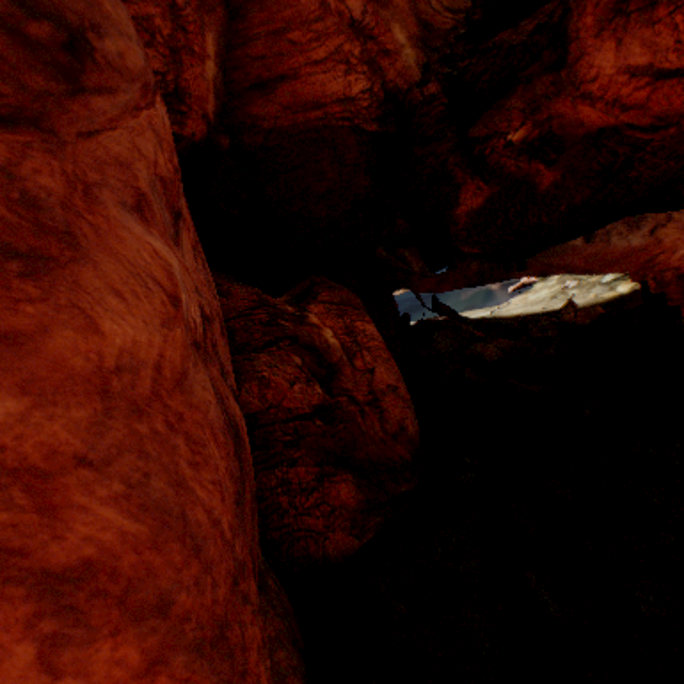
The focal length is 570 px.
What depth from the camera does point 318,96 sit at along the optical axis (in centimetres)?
1619

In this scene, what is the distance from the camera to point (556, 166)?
13.2m

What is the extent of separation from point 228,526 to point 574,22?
1096 cm

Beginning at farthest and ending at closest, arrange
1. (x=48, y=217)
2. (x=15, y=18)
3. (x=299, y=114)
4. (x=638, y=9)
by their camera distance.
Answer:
1. (x=299, y=114)
2. (x=638, y=9)
3. (x=15, y=18)
4. (x=48, y=217)

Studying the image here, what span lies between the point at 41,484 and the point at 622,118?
12.1 m

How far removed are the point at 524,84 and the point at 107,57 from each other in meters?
8.73

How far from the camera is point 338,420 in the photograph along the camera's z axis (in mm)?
14426

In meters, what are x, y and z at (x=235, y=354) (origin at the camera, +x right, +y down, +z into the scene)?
(-2.82, 0.27, 14.64)

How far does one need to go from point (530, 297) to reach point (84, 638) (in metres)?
47.7

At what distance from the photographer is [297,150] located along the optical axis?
56.3 ft

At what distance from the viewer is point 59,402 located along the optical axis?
6832 mm

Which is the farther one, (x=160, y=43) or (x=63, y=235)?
(x=160, y=43)

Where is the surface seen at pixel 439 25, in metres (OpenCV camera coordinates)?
(3.14, -10.38, 18.02)

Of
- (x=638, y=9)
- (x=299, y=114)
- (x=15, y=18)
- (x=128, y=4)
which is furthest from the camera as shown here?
(x=299, y=114)

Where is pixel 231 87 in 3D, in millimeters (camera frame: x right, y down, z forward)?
(-3435, -7884, 16652)

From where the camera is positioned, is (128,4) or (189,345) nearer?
(189,345)

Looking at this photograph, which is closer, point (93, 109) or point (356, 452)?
point (93, 109)

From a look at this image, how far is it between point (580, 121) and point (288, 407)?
9209 millimetres

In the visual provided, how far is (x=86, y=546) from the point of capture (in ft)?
20.7

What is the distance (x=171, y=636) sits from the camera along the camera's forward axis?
689cm

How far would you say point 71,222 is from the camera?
7.79 m

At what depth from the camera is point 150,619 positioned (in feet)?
21.8

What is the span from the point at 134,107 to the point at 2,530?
758 cm
